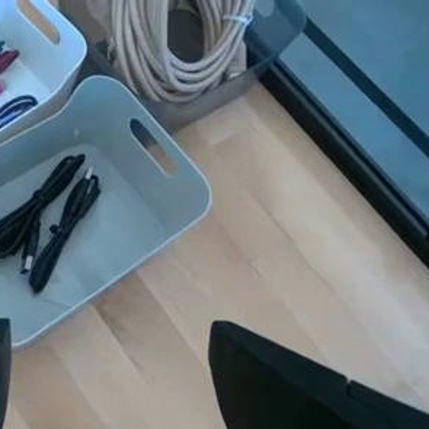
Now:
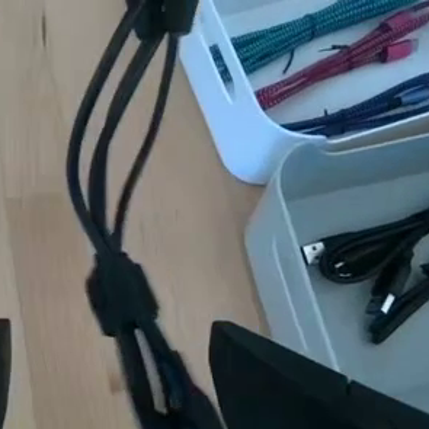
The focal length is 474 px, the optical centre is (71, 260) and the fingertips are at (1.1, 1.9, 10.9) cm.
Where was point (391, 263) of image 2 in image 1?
[25, 234]
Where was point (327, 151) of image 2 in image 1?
out of view
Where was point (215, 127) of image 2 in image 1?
out of view
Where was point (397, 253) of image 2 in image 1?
[28, 226]
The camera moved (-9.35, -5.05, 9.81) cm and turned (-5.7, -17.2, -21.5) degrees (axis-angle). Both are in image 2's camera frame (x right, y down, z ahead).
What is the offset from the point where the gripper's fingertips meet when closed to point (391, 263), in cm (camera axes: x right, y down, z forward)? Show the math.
Same point in image 1: (25, 234)
Lens distortion: small
Without the rotation = (25, 234) rotated by (5.7, 17.2, 21.5) degrees = (188, 198)
Disparity in x = 188 - 391 = -203 px
Pixels from centre = 188 - 71 = 117 px
Depth = (focal length · move right - pixels from centre · move ahead) / disparity = (474 · (-9.35) - 117 · 9.81) / (-203) = (-4431.9 - 1147.77) / (-203) = -5579.67 / (-203) = 27.5 cm
Right of the camera ≈ 18.8 cm
Down from the camera ≈ 0.2 cm
Offset = (right, down, depth) - fingertips = (18.8, 0.2, 27.5) - (1.1, 1.9, 10.9) = (17.7, -1.7, 16.6) cm
Between the fingers? no
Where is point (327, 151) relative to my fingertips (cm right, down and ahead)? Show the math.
Same point in image 1: out of view, so can't triangulate
Depth ≈ 24.4 cm
Right of the camera ≈ 13.3 cm
Down from the camera ≈ -5.7 cm
Offset = (right, down, depth) - fingertips = (13.3, -5.7, 24.4) - (1.1, 1.9, 10.9) = (12.2, -7.6, 13.5) cm
Between the fingers? no
